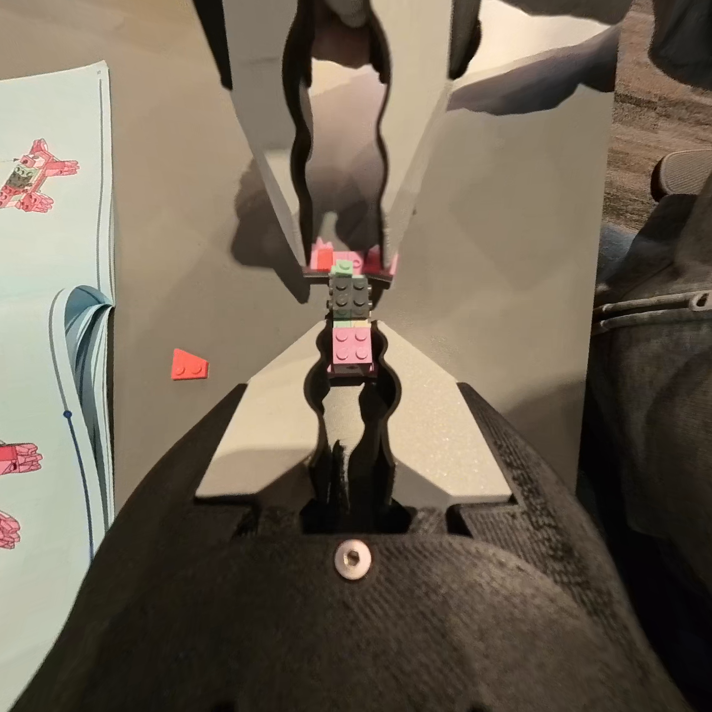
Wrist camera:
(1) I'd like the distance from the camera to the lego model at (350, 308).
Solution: 131 mm.
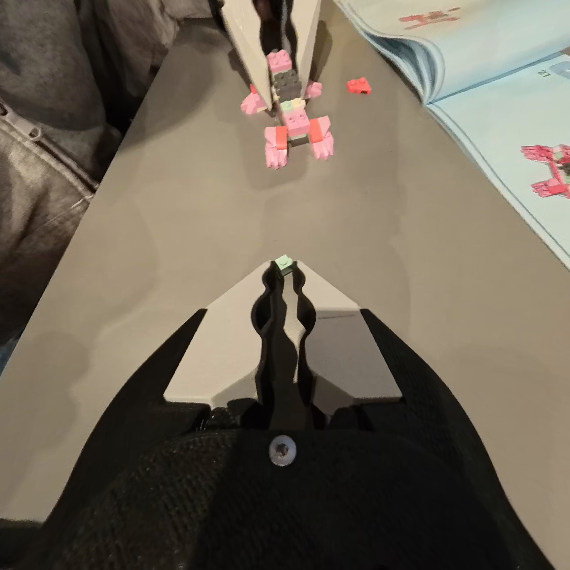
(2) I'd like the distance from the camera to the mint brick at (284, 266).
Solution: 152 mm.
